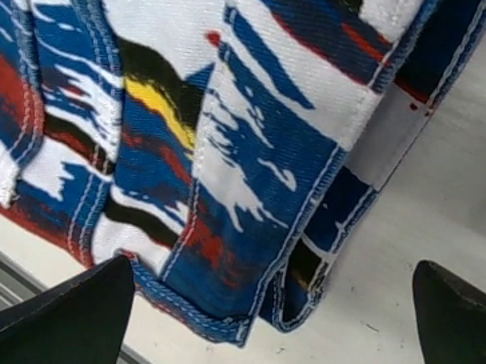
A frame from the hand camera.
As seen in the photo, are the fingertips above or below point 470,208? Below.
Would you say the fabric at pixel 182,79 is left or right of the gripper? Left.
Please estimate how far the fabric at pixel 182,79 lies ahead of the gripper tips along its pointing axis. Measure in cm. Roughly 3.0 centimetres.
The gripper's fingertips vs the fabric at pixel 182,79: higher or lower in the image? Lower.
